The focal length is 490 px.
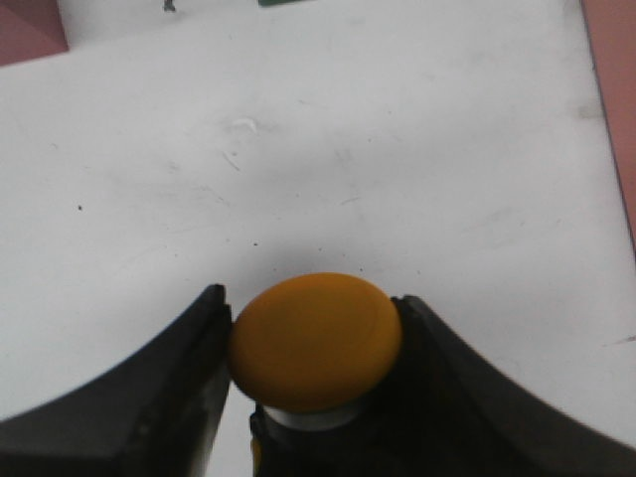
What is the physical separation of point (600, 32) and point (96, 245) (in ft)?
0.86

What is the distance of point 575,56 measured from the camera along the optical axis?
0.24 meters

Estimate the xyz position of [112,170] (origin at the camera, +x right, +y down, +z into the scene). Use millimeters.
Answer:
(-100, -22, 238)

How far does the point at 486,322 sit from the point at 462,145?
8.9cm

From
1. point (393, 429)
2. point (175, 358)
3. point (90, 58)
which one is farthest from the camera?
point (90, 58)

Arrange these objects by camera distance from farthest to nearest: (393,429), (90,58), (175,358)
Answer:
(90,58)
(393,429)
(175,358)

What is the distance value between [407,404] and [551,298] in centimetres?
17.2

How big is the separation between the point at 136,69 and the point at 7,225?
0.10m

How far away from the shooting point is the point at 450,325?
244 mm

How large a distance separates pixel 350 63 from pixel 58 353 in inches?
7.90

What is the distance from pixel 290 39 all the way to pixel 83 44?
9.9 cm

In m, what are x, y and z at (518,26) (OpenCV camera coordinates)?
(0.098, -0.094, 0.242)

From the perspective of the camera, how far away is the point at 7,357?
237mm

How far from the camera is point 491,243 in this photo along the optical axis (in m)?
0.24

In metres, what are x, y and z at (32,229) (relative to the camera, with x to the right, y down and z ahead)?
(-0.138, 0.006, 0.237)

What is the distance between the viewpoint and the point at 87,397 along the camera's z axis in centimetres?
7.2

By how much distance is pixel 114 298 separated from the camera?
0.784ft

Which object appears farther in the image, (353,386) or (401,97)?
(401,97)

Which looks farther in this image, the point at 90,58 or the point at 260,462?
the point at 90,58

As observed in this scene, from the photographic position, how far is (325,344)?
102mm

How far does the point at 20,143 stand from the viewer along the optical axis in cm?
23.6

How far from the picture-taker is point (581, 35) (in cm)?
24.2

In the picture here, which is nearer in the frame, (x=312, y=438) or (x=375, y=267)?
(x=312, y=438)
